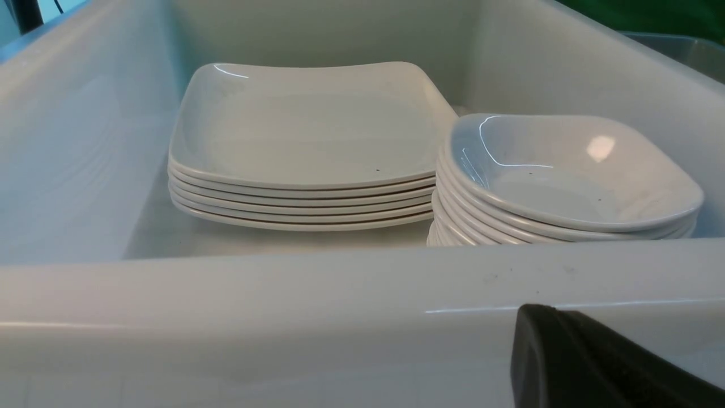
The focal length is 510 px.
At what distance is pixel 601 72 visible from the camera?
36.6 cm

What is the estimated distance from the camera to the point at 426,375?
0.123 m

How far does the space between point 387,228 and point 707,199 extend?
0.201m

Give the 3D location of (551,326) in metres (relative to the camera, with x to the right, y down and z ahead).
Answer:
(0.037, 0.023, 0.102)

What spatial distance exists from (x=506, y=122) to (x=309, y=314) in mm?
237

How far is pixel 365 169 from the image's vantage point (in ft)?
1.316

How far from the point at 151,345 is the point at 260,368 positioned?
0.079 feet

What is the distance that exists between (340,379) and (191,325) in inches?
1.42

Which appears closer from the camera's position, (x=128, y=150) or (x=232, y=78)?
(x=128, y=150)

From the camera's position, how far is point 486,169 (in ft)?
1.004

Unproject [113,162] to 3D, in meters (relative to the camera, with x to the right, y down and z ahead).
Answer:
(-0.177, -0.034, 0.362)

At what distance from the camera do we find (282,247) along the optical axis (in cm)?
37.5

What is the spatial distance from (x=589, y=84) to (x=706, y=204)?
0.455 feet

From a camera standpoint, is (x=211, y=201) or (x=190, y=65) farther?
(x=190, y=65)

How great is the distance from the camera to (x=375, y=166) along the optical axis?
1.329 ft

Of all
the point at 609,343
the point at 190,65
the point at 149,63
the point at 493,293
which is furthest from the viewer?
the point at 190,65

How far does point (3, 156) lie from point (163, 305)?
178 millimetres

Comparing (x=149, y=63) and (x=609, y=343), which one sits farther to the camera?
(x=149, y=63)

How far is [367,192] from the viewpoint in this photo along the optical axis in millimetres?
356

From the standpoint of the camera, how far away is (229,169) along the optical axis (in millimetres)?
389

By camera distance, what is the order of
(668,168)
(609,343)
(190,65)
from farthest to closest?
(190,65) → (668,168) → (609,343)

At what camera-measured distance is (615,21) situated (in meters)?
0.621

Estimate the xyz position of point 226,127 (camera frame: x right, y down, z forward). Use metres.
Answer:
(-0.120, -0.072, 0.443)
